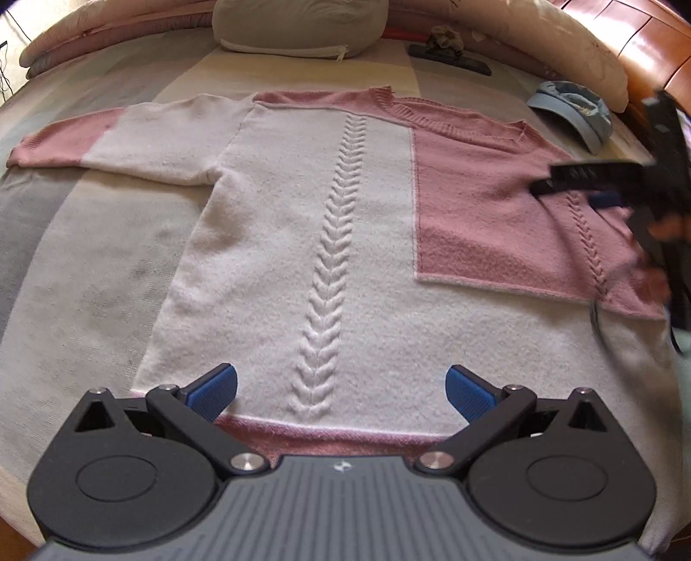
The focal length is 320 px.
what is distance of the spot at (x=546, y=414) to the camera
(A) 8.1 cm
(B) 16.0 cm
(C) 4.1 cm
(A) 8.1 cm
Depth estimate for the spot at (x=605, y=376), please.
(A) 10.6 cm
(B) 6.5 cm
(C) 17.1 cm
(C) 17.1 cm
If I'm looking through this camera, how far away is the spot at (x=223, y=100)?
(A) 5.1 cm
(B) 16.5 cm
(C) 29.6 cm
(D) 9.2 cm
(C) 29.6 cm
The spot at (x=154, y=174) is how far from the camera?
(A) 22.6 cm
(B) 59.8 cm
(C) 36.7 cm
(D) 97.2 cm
(A) 22.6 cm
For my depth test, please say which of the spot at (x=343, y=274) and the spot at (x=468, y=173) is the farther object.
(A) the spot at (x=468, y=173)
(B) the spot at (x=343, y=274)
(A) the spot at (x=468, y=173)
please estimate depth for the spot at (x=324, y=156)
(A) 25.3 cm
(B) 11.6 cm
(A) 25.3 cm
